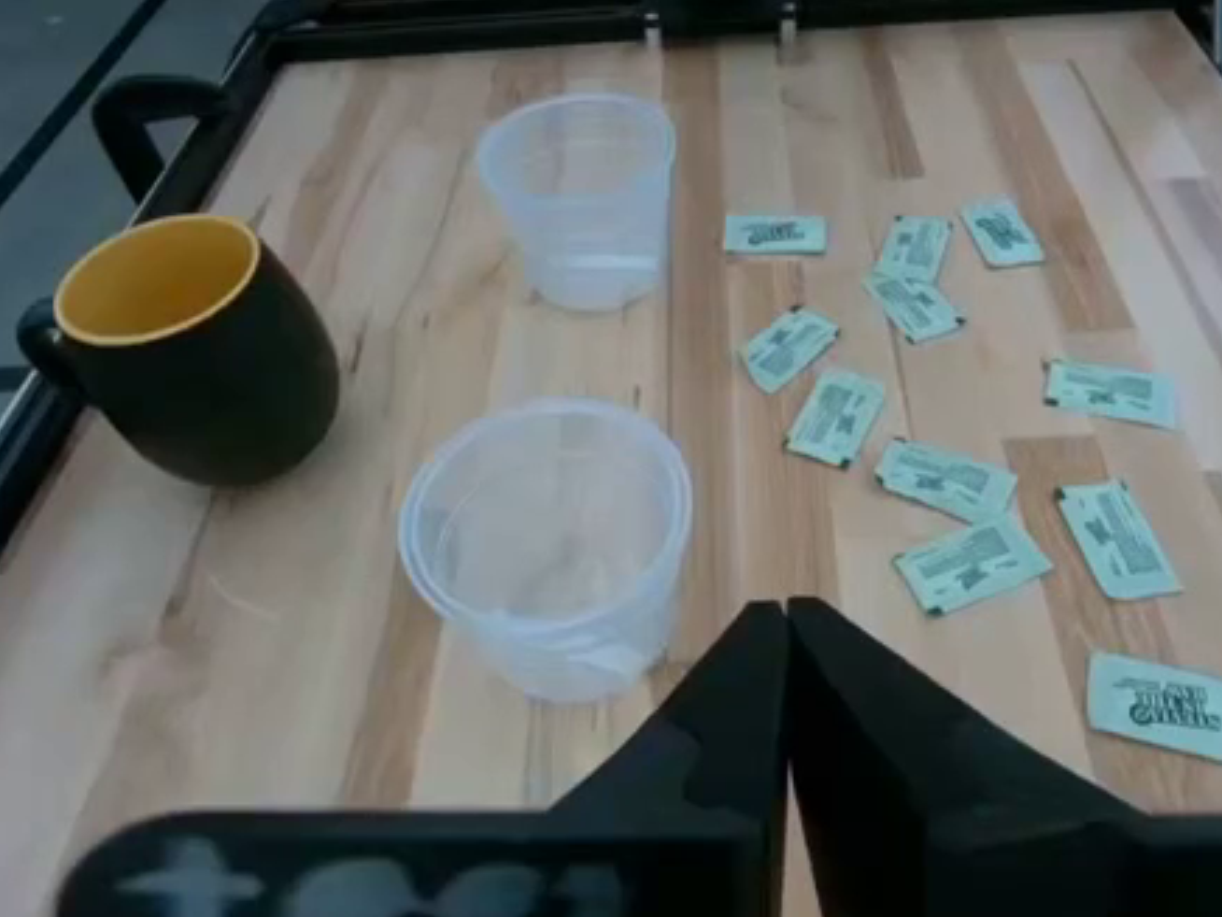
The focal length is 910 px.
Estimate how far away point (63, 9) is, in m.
2.881
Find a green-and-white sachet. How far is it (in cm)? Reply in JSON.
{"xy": [962, 486], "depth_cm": 43.0}
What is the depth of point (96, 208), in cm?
215.2
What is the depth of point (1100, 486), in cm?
42.7
